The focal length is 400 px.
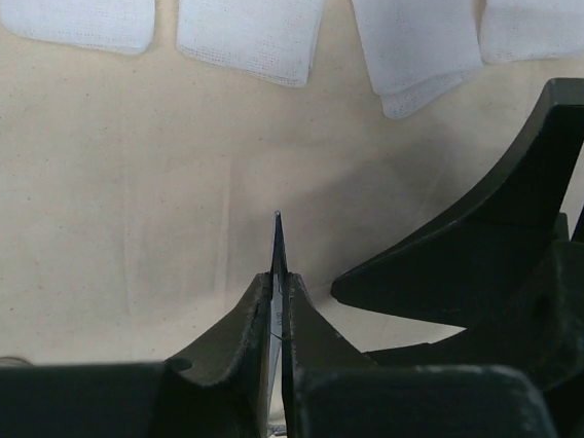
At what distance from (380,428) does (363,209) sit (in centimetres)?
14.6

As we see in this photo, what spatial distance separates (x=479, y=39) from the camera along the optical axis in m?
0.156

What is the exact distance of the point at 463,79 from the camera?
160 mm

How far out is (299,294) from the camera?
0.389 feet

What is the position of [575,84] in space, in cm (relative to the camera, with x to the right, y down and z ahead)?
(7.9, -3.7, 10.8)

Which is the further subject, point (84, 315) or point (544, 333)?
point (84, 315)

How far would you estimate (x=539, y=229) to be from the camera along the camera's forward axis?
0.125 meters

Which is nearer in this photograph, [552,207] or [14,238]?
[552,207]

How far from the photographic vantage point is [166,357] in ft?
0.600

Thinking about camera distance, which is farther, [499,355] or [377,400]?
[499,355]

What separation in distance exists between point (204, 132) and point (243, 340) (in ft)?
0.299

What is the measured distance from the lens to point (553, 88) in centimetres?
10.8

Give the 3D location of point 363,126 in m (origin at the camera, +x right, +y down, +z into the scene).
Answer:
(0.029, -0.037, 0.161)

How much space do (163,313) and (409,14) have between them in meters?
0.157

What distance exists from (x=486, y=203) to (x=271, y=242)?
8.6cm

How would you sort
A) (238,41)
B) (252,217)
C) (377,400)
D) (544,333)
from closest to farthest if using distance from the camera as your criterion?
(377,400) → (544,333) → (238,41) → (252,217)

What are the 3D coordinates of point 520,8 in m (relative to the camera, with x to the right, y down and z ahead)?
(0.091, -0.084, 0.154)

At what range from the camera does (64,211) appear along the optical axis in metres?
0.154

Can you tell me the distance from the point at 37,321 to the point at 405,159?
16.7 cm

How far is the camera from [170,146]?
0.152 m

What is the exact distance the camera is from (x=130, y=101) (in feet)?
0.472

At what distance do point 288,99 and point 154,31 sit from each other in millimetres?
52

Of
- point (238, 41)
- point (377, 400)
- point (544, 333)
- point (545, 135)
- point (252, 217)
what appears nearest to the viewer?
point (377, 400)
